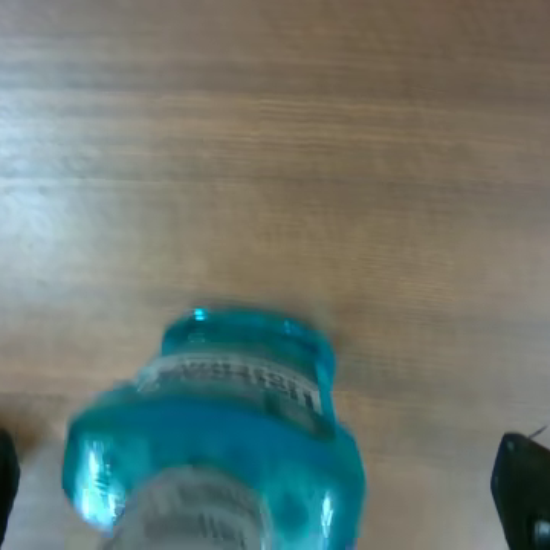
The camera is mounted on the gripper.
how far left right up down to get on the bottle @ (x=214, y=460)
0.9 centimetres left and 1.3 centimetres down
How much more forward travel do the fingers need to be level with the bottle @ (x=214, y=460)?
1.2 centimetres
